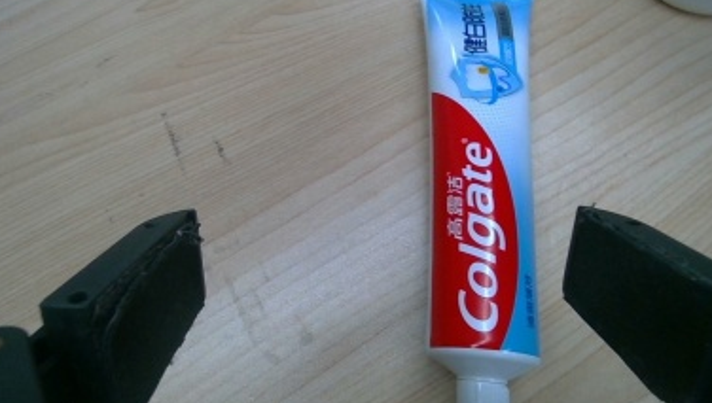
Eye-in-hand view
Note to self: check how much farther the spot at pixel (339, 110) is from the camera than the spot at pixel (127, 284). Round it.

0.14 m, approximately.

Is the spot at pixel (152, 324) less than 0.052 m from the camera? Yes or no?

no

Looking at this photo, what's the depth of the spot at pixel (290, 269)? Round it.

That's 0.18 m.

